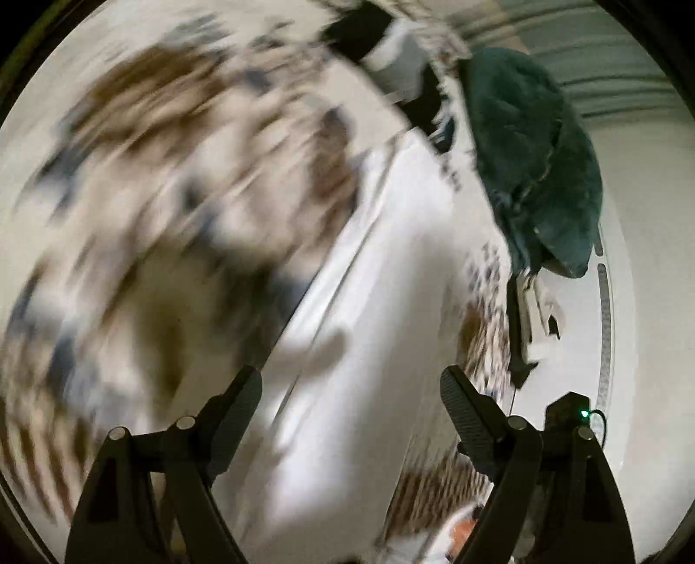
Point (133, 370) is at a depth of 0.129m.
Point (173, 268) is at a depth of 0.157m.
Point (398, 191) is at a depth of 0.339m.
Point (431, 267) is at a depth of 0.379m.
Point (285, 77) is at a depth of 0.217m.
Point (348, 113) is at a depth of 0.282m.
